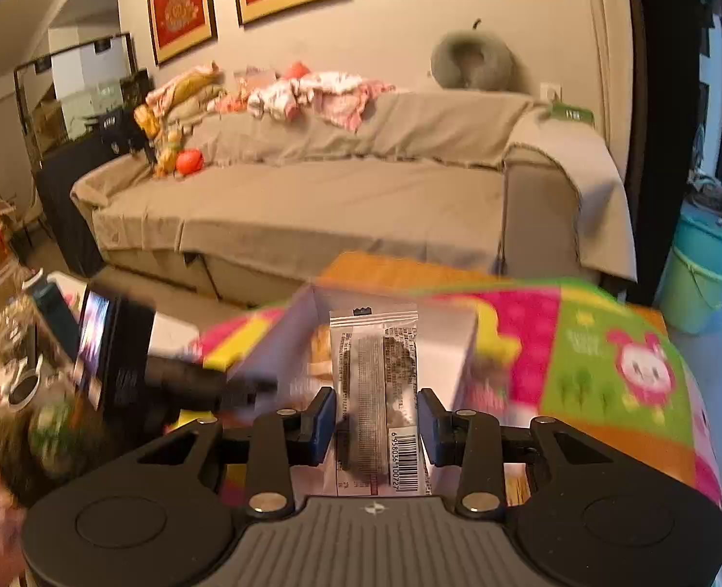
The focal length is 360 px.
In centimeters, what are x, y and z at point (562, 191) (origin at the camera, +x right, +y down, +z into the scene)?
(38.3, -20.0, 59.5)

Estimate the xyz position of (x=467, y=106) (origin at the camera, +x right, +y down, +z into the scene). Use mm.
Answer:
(374, -674, 1131)

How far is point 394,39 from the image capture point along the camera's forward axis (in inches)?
49.90

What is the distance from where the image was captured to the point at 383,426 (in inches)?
5.04

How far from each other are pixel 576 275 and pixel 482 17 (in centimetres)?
111.9

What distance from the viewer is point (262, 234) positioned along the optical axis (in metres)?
1.051

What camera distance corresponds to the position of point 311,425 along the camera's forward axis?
0.096m

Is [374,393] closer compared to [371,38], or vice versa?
[374,393]

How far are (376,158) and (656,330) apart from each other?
3.811 feet

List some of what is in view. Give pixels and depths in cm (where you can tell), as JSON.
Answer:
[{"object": "open pink box", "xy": [447, 321], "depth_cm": 36.7}, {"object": "beige covered sofa", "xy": [321, 201], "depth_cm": 103.4}, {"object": "clear snack packet", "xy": [375, 399]}, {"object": "bright cartoon mat", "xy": [612, 370], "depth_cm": 31.4}]

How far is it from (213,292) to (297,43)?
1.258 m

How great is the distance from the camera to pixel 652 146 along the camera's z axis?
69.6 cm

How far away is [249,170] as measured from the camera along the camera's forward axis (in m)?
1.471

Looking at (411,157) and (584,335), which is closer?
(584,335)

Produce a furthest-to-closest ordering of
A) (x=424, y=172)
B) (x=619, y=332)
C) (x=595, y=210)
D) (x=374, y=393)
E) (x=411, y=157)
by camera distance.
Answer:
(x=411, y=157)
(x=424, y=172)
(x=595, y=210)
(x=619, y=332)
(x=374, y=393)

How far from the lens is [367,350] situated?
0.145m

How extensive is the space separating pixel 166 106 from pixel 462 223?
6.200 ft

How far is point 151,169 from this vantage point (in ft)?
6.254
